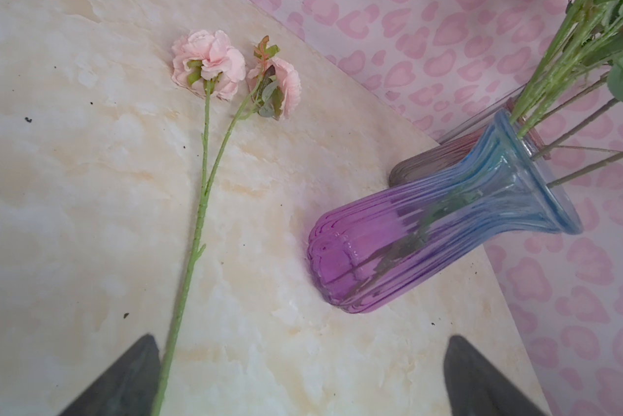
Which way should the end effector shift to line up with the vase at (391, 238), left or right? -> right
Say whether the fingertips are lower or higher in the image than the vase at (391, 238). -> lower
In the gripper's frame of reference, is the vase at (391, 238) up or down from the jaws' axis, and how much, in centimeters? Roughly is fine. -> down by 10
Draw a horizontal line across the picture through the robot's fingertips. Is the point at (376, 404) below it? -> yes
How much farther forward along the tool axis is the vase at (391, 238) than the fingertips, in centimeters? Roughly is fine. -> 18
